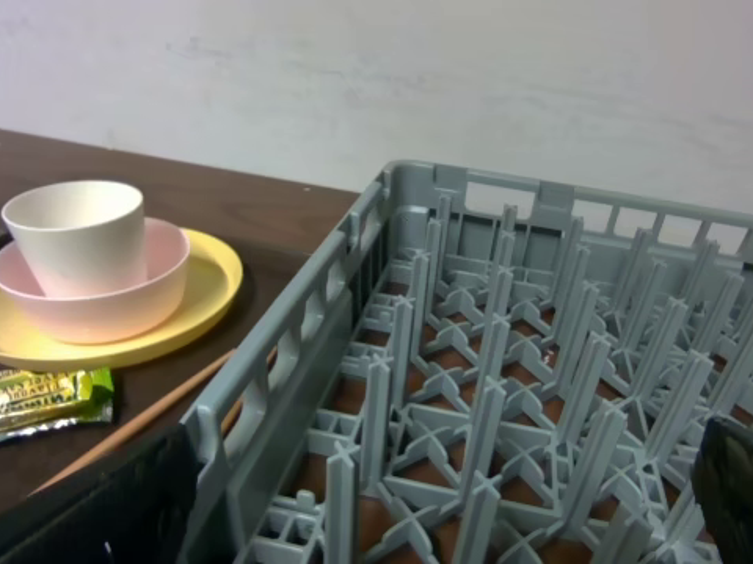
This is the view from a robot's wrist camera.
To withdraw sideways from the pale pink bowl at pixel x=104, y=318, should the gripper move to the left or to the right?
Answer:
right
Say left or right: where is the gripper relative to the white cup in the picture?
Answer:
right
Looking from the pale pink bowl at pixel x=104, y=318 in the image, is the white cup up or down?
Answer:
up
